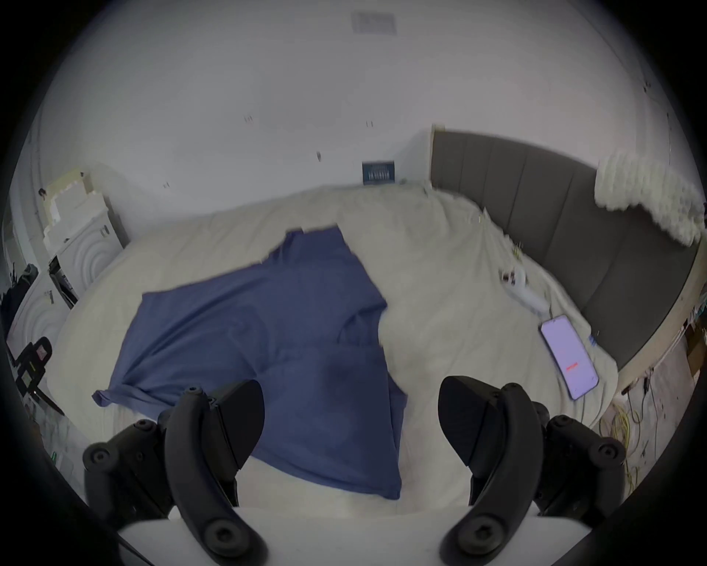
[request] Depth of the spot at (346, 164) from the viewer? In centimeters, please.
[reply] 99.4 cm
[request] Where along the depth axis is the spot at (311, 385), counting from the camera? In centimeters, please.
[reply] 26.1 cm
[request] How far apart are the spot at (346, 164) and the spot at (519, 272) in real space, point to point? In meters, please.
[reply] 0.969 m
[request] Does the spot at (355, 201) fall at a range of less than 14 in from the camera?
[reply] no
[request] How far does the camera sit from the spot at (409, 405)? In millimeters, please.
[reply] 241 mm
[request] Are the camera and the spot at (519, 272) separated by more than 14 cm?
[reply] yes
